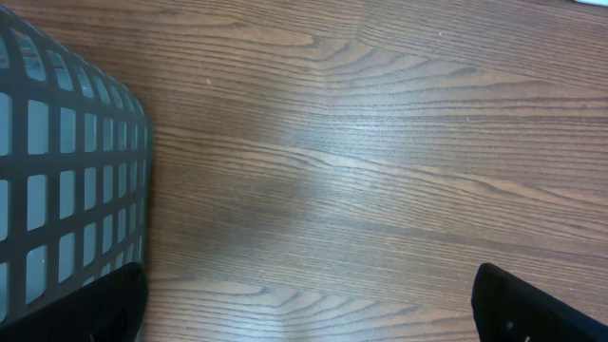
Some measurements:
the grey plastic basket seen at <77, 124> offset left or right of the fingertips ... Left 13.2 centimeters
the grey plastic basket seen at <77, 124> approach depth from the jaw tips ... 10.1 centimeters
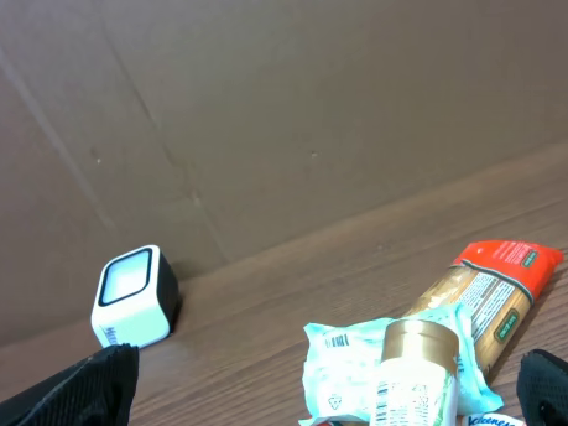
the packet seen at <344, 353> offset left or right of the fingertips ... Right 1.1 centimeters
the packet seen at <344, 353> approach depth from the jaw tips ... 15.2 centimeters
